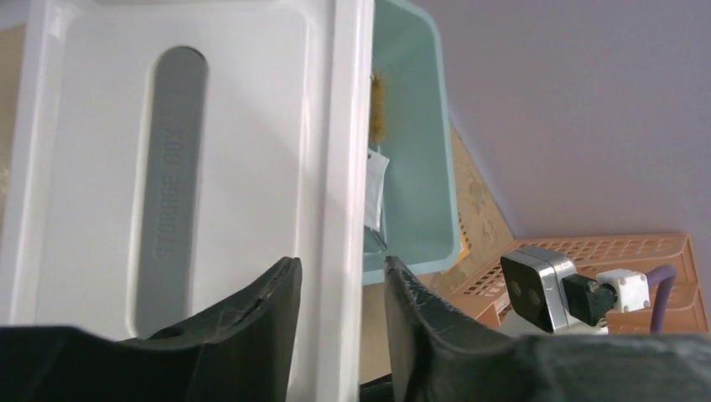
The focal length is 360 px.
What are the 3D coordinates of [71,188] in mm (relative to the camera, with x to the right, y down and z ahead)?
(-151, -8, 186)

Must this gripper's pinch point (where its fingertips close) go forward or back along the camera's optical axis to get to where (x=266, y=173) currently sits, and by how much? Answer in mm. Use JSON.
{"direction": "forward", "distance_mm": 28}

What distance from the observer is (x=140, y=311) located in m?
0.173

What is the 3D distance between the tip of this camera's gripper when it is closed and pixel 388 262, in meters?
0.023

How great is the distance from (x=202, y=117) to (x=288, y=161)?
0.052 metres

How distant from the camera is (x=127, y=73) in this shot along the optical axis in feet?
0.621

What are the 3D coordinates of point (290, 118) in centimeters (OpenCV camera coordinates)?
(-3.5, -4.3, 18.0)

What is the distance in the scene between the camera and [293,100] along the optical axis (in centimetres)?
18.1

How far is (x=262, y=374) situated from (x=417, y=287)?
48 millimetres

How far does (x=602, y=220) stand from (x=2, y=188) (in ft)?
2.548

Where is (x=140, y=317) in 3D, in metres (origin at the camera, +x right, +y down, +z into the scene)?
(-0.107, 0.055, 0.173)

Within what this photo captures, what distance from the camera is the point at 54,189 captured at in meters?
0.188

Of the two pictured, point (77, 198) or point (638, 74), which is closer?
point (77, 198)

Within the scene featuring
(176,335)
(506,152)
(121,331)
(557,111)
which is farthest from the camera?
(506,152)

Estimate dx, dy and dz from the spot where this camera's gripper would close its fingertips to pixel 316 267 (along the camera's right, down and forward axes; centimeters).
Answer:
(-1.2, 0.4, 1.5)

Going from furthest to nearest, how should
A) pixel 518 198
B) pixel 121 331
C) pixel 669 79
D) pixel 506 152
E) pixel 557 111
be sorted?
pixel 518 198
pixel 506 152
pixel 557 111
pixel 669 79
pixel 121 331

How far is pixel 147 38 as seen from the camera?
0.191 m

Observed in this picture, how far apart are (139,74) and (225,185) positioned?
0.079 metres

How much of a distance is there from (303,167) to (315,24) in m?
0.077

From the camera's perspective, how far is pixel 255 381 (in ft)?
0.261

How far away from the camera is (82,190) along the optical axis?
0.185m

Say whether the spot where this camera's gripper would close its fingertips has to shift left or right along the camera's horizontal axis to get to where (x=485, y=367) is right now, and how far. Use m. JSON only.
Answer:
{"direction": "right", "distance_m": 0.022}

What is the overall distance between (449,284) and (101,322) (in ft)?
1.679

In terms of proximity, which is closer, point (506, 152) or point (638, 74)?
point (638, 74)

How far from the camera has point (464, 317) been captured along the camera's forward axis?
0.280 ft

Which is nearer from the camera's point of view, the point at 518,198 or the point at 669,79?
the point at 669,79

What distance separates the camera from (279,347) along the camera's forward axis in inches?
4.05
